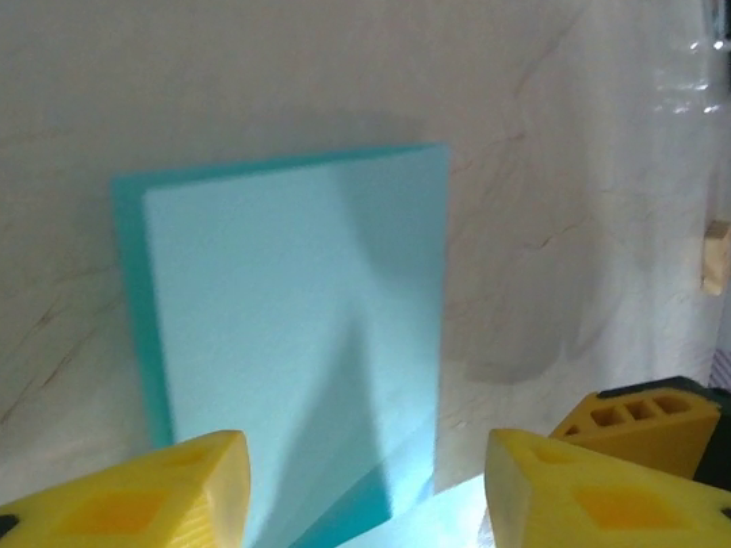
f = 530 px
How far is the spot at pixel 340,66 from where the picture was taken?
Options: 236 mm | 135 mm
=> 135 mm
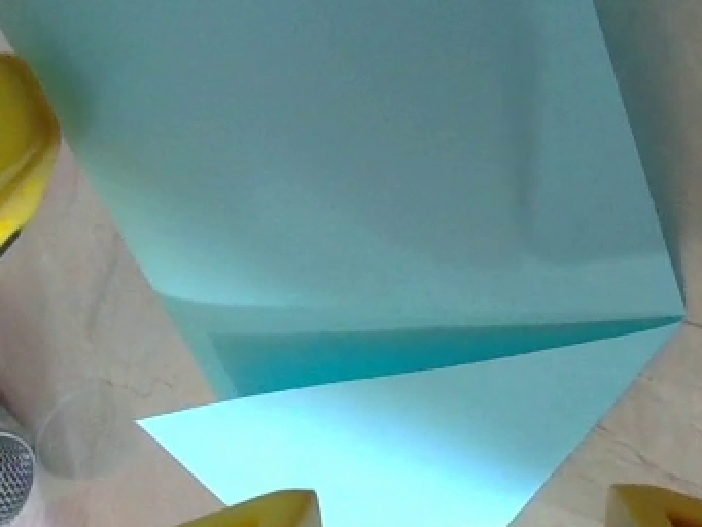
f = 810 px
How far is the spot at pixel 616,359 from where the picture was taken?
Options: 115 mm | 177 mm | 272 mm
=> 115 mm
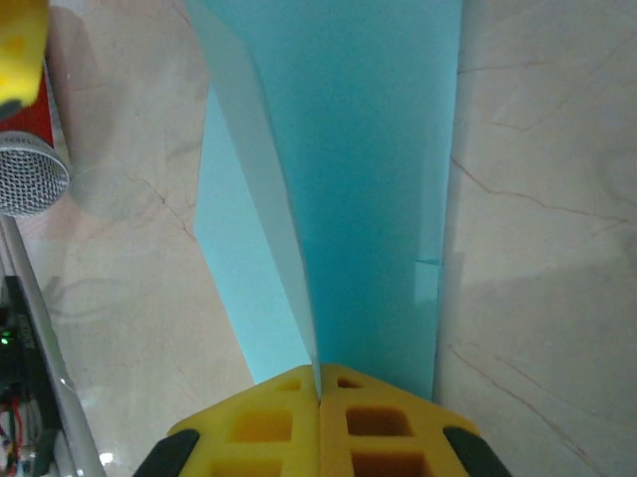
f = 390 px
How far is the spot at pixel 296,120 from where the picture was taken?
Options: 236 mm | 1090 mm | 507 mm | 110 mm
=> 110 mm
